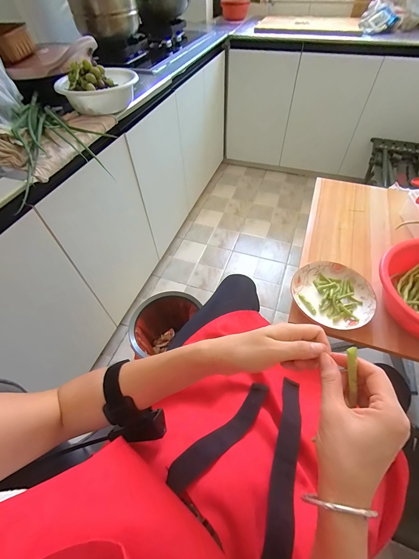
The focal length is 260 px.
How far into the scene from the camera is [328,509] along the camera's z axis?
0.190 m

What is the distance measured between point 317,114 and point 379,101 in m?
0.340

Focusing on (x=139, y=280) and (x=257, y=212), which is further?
(x=257, y=212)

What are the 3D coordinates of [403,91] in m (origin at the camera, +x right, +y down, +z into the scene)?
(1.079, -1.050, 1.429)

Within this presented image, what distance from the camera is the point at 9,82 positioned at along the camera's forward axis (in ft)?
2.351

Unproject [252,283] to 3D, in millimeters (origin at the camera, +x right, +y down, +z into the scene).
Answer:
(116, 10, 685)

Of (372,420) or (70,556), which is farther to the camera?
(372,420)

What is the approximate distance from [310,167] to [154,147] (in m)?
1.233

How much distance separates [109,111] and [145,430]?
844 mm

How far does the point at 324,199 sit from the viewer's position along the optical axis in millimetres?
849

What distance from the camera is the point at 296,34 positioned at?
4.920 ft

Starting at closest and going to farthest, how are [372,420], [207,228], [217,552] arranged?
1. [372,420]
2. [217,552]
3. [207,228]

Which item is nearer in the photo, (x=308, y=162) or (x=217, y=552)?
(x=217, y=552)

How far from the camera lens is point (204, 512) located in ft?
0.888

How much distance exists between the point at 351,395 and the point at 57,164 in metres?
0.764

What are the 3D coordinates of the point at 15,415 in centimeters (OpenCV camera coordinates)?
(-19.9, 13.9, 26.2)

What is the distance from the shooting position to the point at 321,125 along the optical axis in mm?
1704

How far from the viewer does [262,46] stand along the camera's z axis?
5.031ft

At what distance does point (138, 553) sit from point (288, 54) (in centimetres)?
212.5

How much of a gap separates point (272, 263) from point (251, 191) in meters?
0.753

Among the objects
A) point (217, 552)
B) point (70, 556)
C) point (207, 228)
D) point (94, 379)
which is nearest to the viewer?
point (70, 556)

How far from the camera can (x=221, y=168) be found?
206.7 centimetres

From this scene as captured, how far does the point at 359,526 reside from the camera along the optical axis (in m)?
0.185
